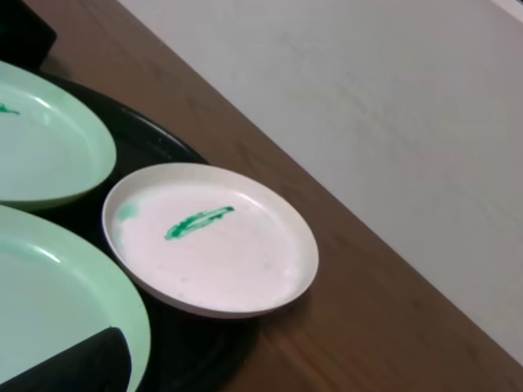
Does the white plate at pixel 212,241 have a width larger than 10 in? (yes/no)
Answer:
no
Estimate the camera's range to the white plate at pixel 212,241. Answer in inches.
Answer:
Roughly 14.4 in from the viewpoint.
